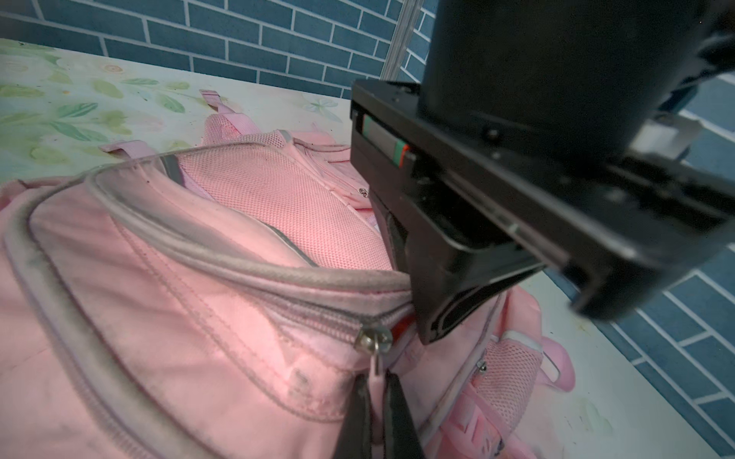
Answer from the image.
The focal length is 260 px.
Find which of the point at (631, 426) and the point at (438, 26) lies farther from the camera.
point at (631, 426)
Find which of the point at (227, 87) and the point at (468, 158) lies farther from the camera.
point at (227, 87)
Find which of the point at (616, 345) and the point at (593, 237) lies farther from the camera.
point at (616, 345)
